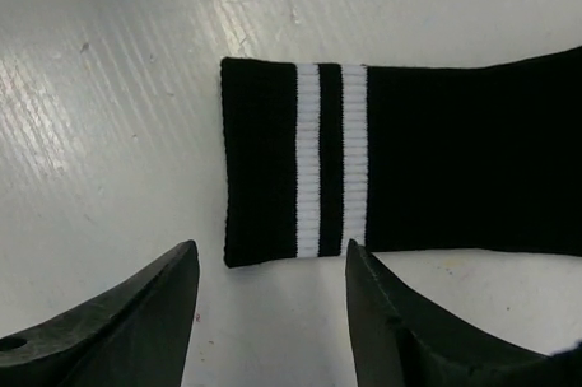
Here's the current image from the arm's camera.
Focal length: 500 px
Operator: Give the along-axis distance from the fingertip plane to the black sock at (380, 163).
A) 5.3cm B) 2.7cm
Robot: A)
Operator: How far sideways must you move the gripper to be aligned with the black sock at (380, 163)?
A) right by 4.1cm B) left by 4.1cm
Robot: A)
